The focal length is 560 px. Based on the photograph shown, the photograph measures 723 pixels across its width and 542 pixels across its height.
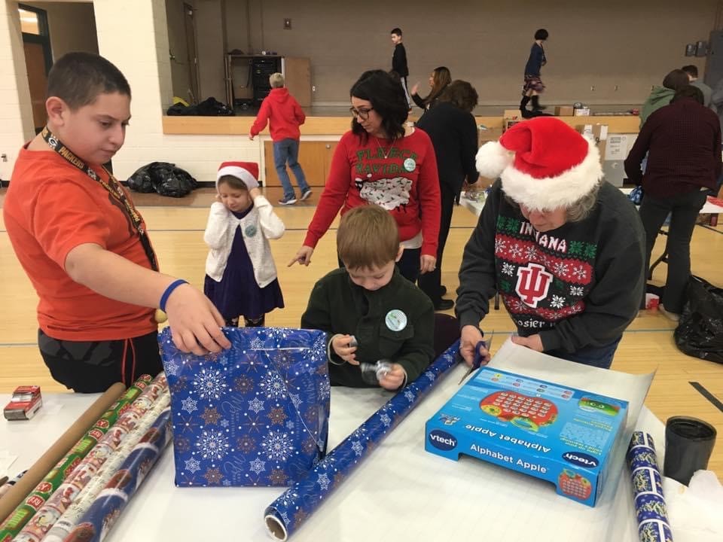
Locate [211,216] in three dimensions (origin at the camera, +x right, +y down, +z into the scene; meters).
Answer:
(-0.68, -0.25, 2.52)

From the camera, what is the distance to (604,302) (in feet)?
4.69

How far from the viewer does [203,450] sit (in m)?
1.01

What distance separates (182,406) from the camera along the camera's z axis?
97 centimetres

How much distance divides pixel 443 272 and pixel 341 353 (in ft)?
10.7

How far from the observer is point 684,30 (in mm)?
10883

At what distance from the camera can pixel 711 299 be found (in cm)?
309

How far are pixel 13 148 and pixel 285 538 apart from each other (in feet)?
26.3

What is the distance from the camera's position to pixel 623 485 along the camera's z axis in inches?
41.2

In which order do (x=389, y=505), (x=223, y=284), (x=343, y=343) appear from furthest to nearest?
1. (x=223, y=284)
2. (x=343, y=343)
3. (x=389, y=505)

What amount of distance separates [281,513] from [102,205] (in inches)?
30.3

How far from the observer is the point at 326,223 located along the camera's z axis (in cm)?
242

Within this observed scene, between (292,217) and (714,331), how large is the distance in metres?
4.11

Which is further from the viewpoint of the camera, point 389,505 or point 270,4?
point 270,4

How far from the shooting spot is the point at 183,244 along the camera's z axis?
491cm

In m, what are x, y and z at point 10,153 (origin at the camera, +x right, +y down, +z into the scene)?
(-4.57, -1.52, 7.29)

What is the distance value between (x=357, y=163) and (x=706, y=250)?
13.4ft

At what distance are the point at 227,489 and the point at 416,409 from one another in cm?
46

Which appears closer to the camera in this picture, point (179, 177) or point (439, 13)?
point (179, 177)

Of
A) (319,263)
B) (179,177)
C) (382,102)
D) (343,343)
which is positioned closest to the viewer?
(343,343)

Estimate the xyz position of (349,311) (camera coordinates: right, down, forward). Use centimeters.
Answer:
(-3, 10, 142)

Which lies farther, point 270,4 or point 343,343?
point 270,4

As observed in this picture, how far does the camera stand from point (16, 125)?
7.15 m
